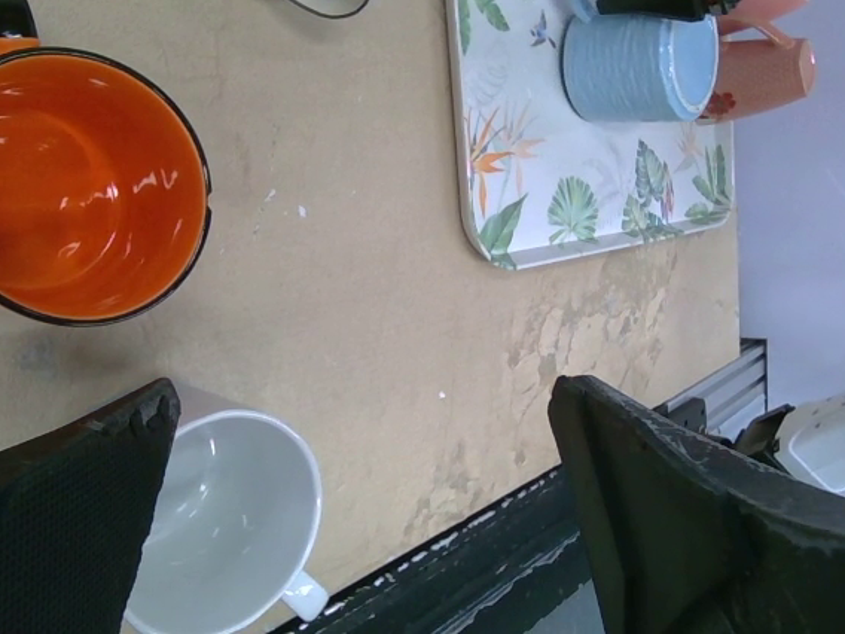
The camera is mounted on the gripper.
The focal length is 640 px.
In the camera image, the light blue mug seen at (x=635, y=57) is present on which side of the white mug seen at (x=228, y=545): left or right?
Right

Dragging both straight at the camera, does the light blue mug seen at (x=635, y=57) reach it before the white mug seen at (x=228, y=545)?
No

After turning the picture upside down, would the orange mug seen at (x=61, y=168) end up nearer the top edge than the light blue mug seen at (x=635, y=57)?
Yes

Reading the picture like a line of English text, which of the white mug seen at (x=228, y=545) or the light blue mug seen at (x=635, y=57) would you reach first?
The white mug

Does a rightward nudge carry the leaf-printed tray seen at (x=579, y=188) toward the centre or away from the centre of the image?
Away from the centre

